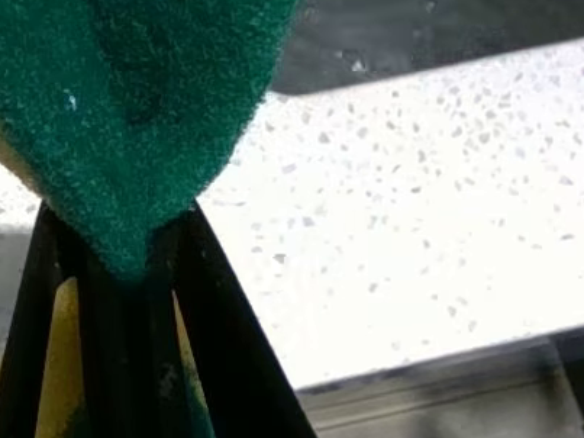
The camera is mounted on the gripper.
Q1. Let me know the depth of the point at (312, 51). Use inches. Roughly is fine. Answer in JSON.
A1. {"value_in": 25}

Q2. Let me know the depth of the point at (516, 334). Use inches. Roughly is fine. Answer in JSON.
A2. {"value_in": 13}

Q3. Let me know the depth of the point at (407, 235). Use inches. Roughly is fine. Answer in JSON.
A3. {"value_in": 14}

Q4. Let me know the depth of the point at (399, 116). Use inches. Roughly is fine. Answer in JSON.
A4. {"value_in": 14}

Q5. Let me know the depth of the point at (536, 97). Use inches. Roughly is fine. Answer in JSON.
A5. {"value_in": 15}

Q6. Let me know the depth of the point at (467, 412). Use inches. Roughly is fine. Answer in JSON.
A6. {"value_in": 48}

